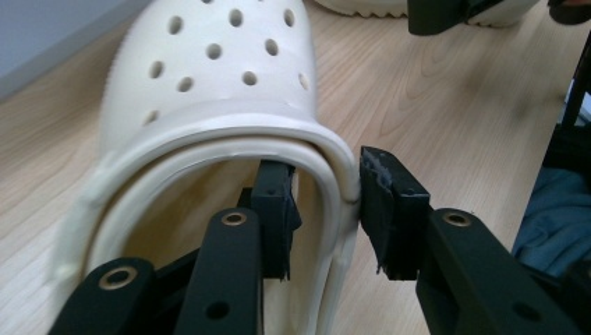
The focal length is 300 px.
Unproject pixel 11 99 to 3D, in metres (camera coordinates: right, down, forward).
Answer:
(-0.151, -0.036, 0.160)

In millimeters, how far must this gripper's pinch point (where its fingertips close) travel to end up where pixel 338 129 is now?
104

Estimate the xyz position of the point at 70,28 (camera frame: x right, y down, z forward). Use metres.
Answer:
(-0.129, -0.079, 0.171)

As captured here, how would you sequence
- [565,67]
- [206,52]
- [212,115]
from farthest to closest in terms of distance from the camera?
[565,67], [206,52], [212,115]

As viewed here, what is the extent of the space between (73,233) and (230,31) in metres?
0.099

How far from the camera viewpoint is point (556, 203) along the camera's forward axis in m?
0.252

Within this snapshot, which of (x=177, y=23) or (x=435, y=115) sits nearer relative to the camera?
(x=177, y=23)

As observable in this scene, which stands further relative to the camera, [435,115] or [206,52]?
[435,115]

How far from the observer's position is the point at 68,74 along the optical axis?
0.564 feet

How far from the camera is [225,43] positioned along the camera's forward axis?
12.8 centimetres

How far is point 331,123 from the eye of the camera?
210 millimetres

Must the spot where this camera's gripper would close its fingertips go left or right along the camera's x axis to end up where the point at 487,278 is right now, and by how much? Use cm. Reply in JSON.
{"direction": "right", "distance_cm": 2.5}

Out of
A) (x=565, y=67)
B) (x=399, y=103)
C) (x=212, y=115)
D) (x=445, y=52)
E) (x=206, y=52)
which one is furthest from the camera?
(x=565, y=67)

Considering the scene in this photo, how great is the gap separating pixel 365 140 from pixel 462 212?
0.144 meters

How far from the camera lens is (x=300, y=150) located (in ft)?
0.274

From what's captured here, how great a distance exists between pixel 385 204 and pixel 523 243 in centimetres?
21.5

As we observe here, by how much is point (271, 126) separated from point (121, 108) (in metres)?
0.074

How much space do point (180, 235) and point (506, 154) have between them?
0.255m

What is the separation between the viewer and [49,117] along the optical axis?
162mm

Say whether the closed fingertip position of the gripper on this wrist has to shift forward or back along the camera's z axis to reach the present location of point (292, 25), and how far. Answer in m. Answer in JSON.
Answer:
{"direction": "forward", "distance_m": 0.034}

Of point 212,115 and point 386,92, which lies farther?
point 386,92

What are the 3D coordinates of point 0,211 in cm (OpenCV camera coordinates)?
(-14.1, 2.1, 14.3)

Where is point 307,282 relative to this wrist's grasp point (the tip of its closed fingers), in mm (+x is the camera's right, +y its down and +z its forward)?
(-5, 45, 13)

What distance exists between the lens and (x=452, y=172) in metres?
0.226

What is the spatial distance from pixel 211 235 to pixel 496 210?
0.236m

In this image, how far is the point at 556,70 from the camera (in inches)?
11.97

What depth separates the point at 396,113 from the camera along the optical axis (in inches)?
9.01
